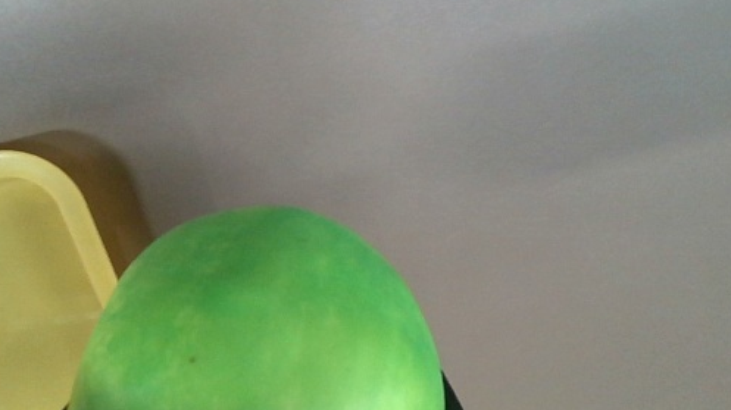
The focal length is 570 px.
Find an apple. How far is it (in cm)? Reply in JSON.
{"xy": [258, 391], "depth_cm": 9.5}
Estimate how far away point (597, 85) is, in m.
0.304
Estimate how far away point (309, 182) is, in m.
0.324
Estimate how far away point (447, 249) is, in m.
0.341
